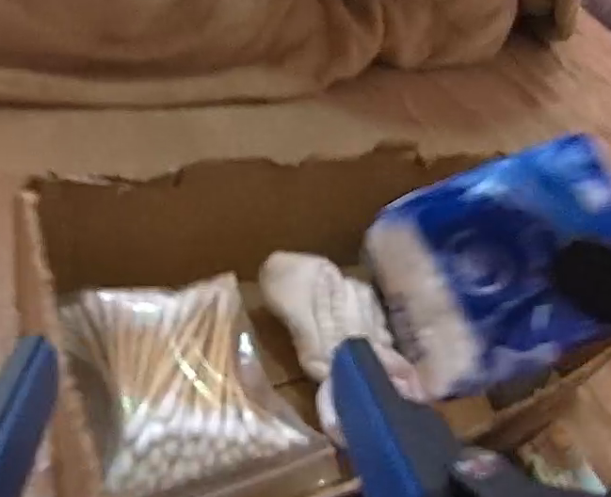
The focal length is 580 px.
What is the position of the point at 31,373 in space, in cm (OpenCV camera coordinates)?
(-5.2, 2.5, 10.1)

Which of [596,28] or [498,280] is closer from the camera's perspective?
[498,280]

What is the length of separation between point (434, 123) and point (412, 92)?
0.151ft

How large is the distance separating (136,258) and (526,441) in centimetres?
17.5

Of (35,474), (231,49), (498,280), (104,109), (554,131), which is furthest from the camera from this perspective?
(554,131)

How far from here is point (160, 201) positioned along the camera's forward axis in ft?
0.673

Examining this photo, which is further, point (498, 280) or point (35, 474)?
point (35, 474)

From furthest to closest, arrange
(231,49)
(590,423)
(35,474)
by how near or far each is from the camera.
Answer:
1. (231,49)
2. (590,423)
3. (35,474)

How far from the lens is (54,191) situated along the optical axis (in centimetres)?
17.8

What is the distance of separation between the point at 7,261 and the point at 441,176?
8.19 inches

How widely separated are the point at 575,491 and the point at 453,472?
23mm

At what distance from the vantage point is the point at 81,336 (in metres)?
0.182

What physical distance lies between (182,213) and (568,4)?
1.854 feet

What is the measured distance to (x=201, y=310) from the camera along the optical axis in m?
0.194

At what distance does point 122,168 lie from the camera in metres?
0.299

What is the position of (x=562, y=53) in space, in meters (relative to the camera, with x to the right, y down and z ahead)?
(0.383, -0.267, 0.744)

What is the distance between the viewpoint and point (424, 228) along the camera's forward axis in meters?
0.154

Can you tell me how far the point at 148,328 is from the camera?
0.598ft

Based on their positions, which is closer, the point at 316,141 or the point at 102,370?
the point at 102,370

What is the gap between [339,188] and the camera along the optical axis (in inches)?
9.81

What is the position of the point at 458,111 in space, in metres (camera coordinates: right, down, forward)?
(0.137, -0.116, 0.484)

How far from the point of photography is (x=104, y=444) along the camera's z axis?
161 mm

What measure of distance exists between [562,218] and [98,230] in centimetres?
15.4
